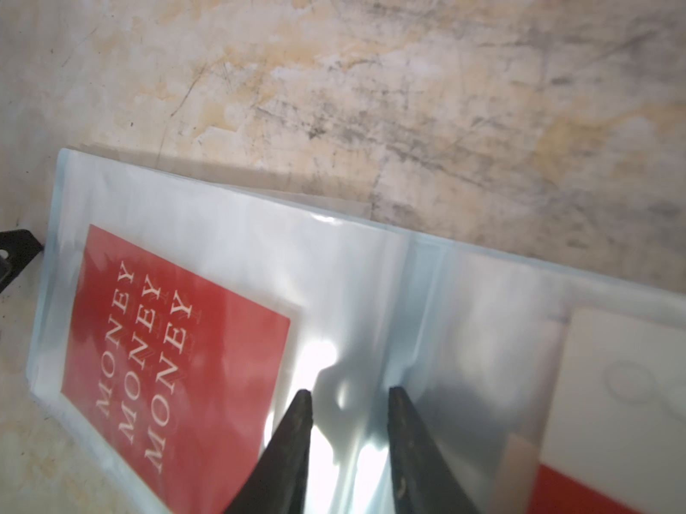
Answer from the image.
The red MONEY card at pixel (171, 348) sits 12.9 centimetres from the camera.
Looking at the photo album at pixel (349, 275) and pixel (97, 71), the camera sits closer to the photo album at pixel (349, 275).
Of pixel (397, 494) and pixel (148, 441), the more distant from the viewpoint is pixel (148, 441).
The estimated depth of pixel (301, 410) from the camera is 8.4 centimetres.
